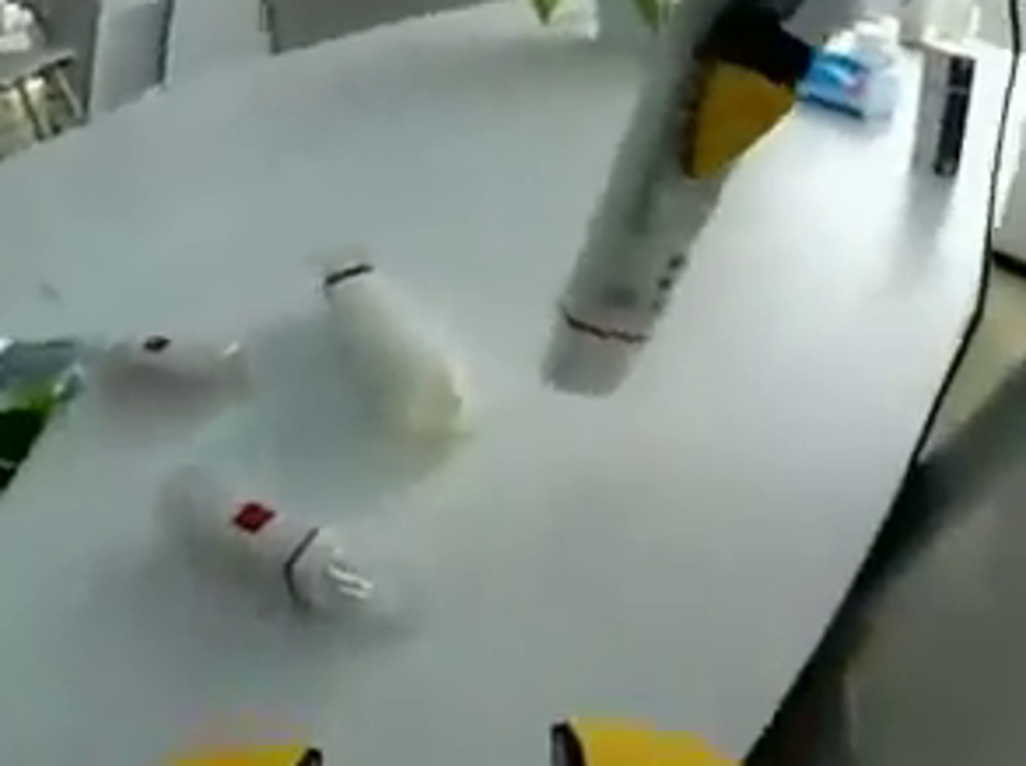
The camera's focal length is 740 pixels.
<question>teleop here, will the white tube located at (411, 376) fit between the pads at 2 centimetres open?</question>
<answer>no</answer>
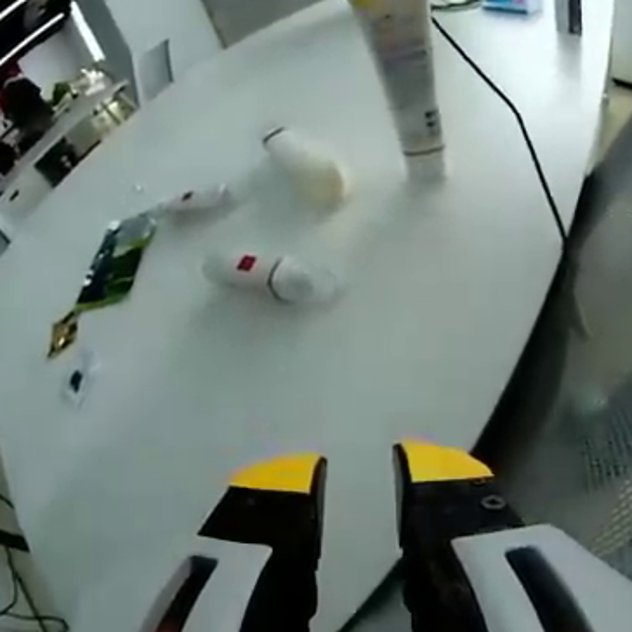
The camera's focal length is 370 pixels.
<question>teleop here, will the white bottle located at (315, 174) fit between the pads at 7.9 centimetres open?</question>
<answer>yes</answer>
